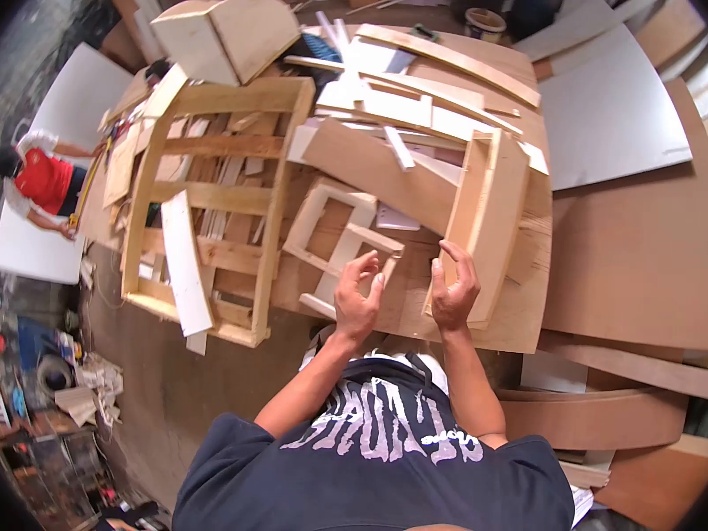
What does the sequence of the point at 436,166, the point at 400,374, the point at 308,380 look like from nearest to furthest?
the point at 308,380
the point at 400,374
the point at 436,166

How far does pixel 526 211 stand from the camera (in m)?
0.654

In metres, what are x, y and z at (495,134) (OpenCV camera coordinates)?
(0.308, -0.282, 0.483)

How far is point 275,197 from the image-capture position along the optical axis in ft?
2.210

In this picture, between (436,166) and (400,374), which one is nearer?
(400,374)

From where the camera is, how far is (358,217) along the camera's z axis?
724mm

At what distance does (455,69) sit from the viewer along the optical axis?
75.7cm

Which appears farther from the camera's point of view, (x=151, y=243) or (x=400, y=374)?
(x=151, y=243)

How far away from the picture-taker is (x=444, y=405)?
0.417 metres

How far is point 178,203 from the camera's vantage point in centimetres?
72.2

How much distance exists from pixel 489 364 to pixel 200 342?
130.3cm

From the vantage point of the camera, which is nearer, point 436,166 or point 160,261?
point 436,166

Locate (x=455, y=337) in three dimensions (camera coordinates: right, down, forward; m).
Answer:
(0.171, 0.123, 0.427)

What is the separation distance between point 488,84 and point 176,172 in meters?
1.218

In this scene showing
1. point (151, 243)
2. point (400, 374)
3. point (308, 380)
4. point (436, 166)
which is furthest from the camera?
point (151, 243)

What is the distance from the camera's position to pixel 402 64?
0.755 metres

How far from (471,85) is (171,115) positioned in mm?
1070

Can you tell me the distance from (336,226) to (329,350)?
40.1cm

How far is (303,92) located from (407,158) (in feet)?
1.223

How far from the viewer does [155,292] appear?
0.775m

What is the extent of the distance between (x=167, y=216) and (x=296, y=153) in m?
0.478

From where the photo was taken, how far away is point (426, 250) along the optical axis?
0.737 meters

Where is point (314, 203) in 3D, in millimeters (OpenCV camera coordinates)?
(-101, -158, 680)
